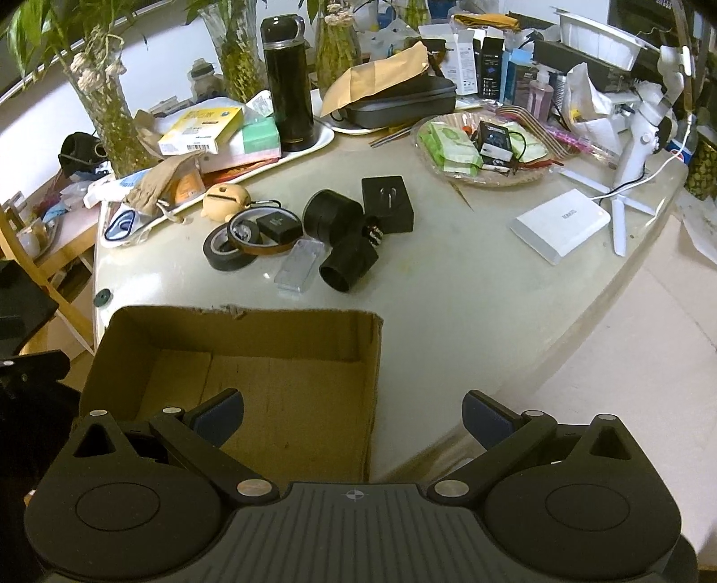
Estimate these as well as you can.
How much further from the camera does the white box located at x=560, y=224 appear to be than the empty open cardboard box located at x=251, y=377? My estimate is 0.068 metres.
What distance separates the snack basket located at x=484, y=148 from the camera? I'd estimate 0.433 metres.
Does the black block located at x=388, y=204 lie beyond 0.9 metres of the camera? nope
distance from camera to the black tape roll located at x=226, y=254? 0.361 metres, roughly.
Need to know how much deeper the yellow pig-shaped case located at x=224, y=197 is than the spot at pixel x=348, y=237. About 0.065 metres.
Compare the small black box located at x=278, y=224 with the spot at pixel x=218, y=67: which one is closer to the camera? Pretty sure it's the small black box located at x=278, y=224.
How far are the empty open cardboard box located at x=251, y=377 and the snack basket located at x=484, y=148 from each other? Looks like 0.440 metres.
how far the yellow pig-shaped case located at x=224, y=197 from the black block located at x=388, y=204 That's roughly 0.211 metres.
